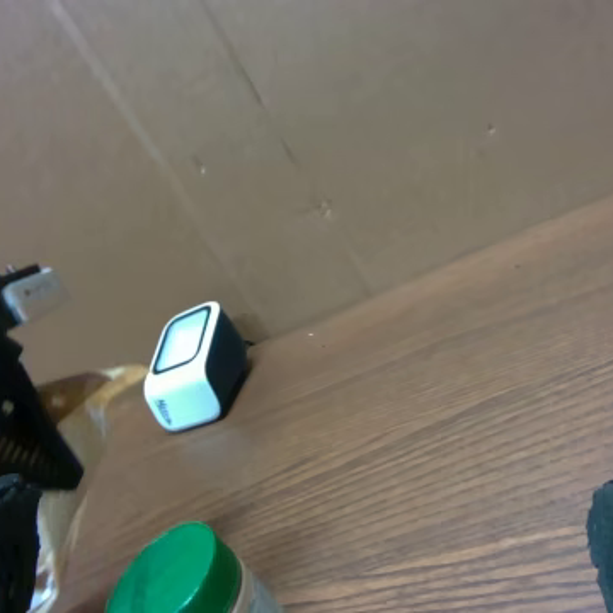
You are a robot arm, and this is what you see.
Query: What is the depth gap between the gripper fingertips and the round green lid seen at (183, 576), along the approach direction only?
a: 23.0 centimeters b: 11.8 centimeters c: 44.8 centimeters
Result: b
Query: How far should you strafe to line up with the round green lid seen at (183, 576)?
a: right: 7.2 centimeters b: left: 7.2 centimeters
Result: b
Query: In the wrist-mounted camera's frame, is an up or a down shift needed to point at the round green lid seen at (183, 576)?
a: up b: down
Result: b
